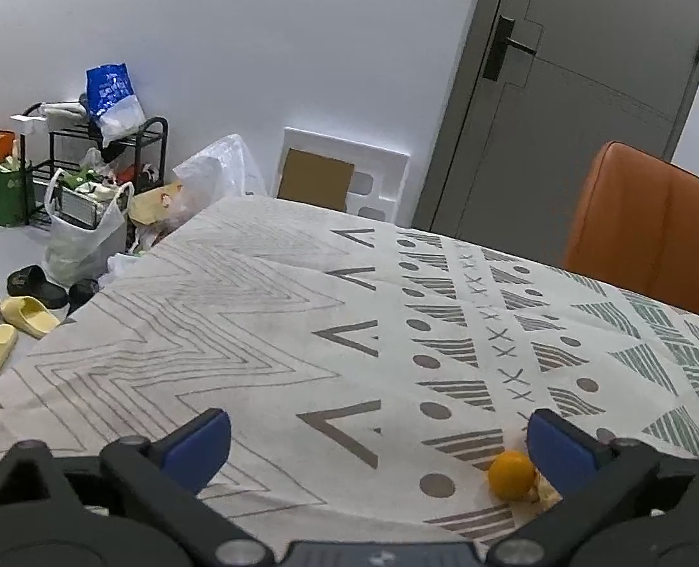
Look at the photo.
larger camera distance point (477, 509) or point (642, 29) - Point (642, 29).
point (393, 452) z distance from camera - 23 centimetres.
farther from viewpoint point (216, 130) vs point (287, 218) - Point (216, 130).
